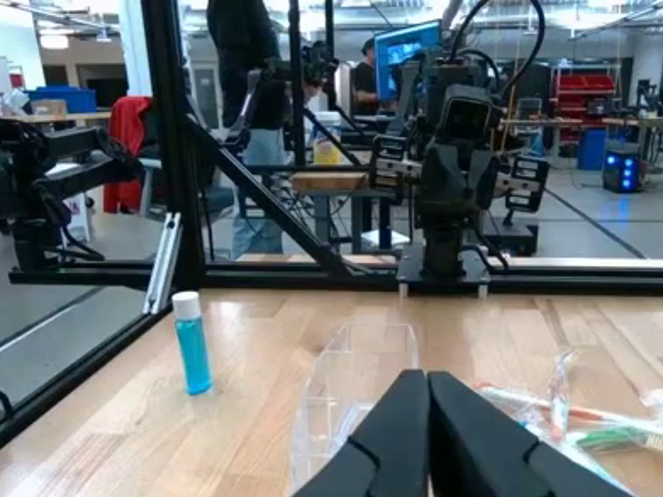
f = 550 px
Q: In gripper-forward terms, how far away is the white cap at 187,299 from the tips, in cm? A rough figure will do. Format: JSON
A: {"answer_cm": 35}
Q: Please say whether the white cap at 187,299 lies to the right of the robot's hand. Format: JSON
A: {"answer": false}
